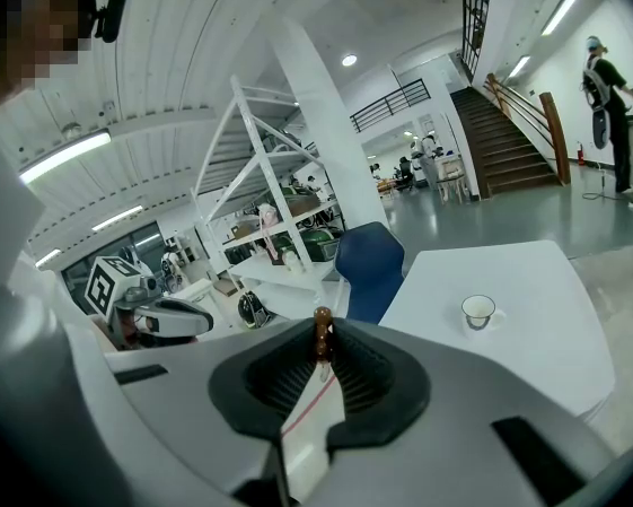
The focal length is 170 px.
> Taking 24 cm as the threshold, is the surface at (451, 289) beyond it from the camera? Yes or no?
Yes.
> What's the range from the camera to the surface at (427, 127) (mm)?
4070
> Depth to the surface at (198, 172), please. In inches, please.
135.4
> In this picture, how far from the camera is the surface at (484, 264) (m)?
0.474
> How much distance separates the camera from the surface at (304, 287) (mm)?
1156
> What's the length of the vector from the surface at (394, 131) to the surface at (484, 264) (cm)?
670.5
